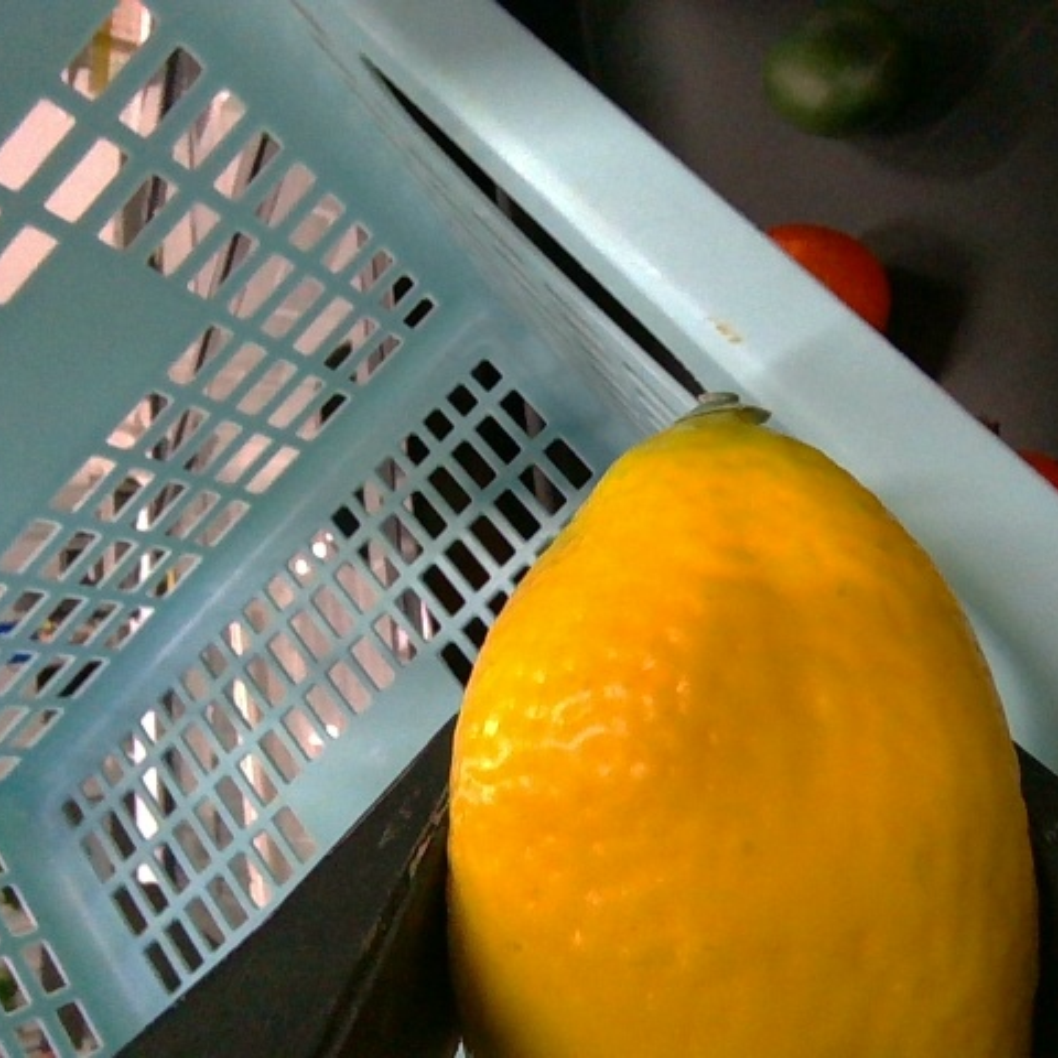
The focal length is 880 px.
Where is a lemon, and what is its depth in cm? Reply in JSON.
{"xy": [739, 772], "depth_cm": 6.3}
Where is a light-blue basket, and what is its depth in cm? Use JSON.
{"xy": [199, 441], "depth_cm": 28.6}
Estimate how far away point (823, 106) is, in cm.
39.4
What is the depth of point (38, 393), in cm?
24.0
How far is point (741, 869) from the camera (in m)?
0.062
